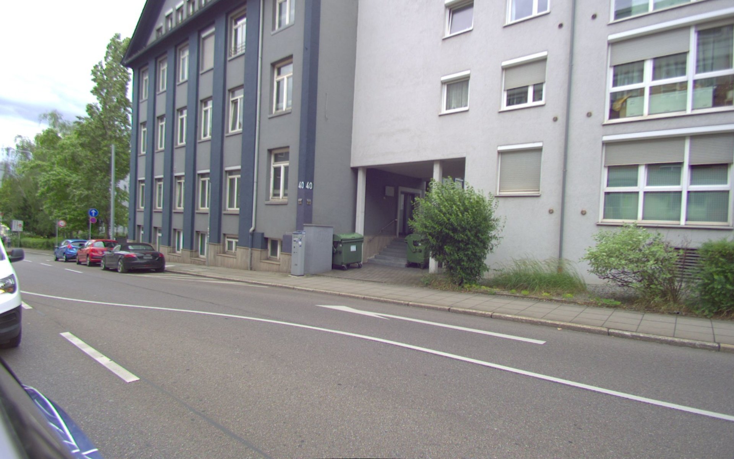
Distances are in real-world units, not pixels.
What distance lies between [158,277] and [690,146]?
1813 centimetres

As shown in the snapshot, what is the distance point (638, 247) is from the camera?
26.5 feet

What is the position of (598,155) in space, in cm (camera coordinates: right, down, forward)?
(666, -197, 1070)

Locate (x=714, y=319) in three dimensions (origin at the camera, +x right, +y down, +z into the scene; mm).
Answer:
(6504, 1629, 7028)

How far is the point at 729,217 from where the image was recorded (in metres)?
9.13

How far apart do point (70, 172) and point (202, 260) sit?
3221 cm

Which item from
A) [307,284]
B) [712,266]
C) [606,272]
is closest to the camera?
[712,266]

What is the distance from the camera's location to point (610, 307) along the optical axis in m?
8.16

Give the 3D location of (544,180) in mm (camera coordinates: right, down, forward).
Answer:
(5588, -1413, 11656)

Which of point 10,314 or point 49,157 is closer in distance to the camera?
point 10,314

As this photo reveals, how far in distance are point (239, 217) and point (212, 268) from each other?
3.10m

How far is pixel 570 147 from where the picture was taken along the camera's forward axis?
36.7 ft

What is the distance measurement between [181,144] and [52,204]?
28577mm

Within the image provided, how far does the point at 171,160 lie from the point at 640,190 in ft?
76.4

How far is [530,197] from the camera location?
39.1ft

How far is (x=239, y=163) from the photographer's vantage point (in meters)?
18.4

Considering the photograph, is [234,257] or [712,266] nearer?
[712,266]

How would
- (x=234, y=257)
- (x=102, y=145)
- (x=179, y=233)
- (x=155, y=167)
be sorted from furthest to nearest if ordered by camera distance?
(x=102, y=145) → (x=155, y=167) → (x=179, y=233) → (x=234, y=257)

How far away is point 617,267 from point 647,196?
11.0ft

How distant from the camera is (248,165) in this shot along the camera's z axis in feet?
57.4

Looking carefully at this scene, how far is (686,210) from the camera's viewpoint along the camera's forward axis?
9553mm

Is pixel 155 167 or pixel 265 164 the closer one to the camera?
pixel 265 164

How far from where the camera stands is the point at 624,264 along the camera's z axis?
810cm
